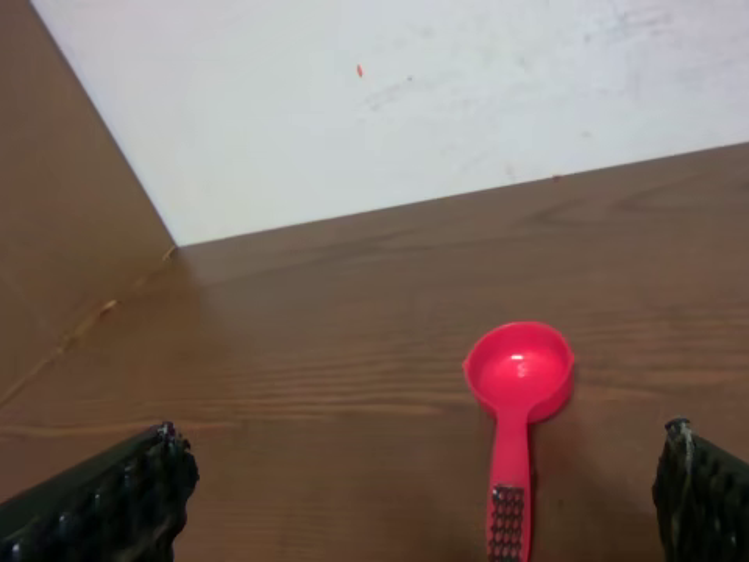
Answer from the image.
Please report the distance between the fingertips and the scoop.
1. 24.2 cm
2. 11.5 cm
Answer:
1
